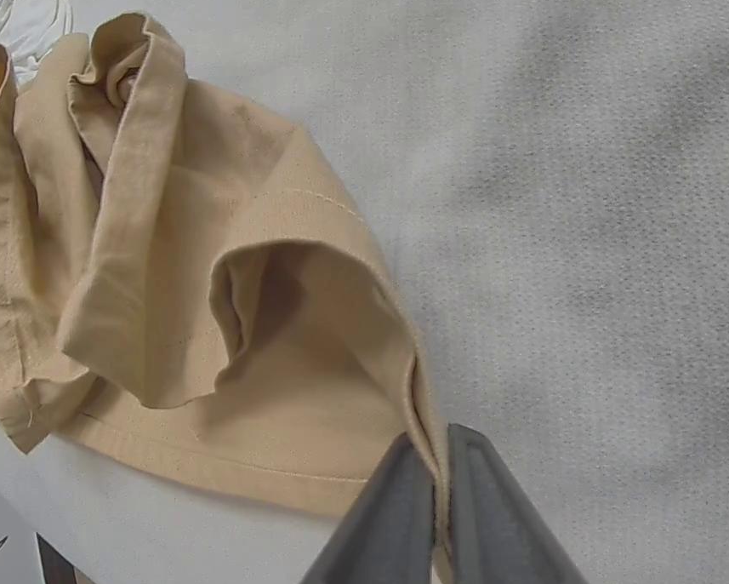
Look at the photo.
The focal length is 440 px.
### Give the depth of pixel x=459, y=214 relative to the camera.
~0.140 m.

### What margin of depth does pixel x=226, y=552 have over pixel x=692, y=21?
~0.092 m.

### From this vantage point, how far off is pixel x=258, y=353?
~0.165 m.

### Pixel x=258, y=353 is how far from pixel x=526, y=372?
~0.094 m.

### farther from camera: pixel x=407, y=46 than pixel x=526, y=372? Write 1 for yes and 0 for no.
1

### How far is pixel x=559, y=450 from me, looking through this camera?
~0.122 m.

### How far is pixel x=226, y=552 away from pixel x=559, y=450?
~0.153 m.

